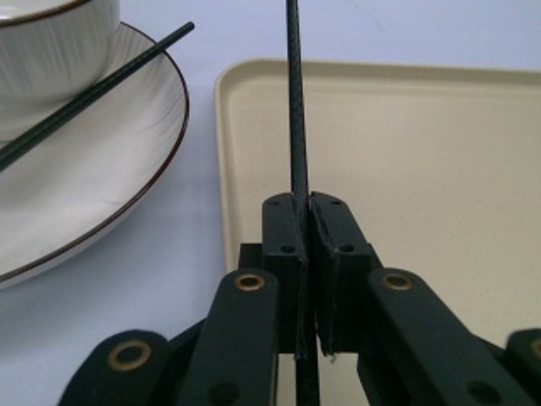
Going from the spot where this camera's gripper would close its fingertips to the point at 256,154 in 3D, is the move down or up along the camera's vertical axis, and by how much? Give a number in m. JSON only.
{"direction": "up", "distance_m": 0.032}

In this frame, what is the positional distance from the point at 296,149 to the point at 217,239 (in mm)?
65

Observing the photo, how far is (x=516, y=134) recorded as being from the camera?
23.3cm

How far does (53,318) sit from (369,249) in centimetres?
11.5

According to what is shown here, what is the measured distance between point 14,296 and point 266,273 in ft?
0.361

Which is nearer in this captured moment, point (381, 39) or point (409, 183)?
point (409, 183)

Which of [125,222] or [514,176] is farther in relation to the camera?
[514,176]

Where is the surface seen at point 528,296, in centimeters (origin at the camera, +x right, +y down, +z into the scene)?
(11.1, 4.1, 15.9)

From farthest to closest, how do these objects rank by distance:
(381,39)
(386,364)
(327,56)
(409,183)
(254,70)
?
(381,39) > (327,56) > (254,70) > (409,183) > (386,364)

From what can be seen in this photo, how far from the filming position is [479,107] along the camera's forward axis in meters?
0.248

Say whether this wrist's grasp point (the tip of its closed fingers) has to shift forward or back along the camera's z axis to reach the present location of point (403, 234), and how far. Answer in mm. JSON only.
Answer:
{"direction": "forward", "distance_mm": 58}

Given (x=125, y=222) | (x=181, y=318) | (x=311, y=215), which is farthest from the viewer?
(x=125, y=222)

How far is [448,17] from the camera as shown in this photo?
1.115 feet

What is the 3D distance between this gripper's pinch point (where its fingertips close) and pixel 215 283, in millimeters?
49

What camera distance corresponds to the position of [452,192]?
193 mm

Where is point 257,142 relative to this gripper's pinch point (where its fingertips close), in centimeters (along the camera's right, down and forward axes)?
(-1.4, -4.0, 8.3)

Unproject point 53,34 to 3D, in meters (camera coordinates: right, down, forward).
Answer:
(-0.073, -0.057, 0.121)

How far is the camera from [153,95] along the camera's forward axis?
18.7 centimetres

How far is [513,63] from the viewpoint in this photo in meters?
0.298

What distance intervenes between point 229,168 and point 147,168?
3.8 centimetres

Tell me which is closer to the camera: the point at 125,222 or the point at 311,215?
the point at 311,215

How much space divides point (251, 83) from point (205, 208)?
0.325 ft

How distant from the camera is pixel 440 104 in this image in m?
0.244

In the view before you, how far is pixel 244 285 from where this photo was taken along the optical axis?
0.073m

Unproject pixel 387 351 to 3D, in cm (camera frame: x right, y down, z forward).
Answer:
(2.0, 2.5, 6.2)

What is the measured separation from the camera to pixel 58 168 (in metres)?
0.164
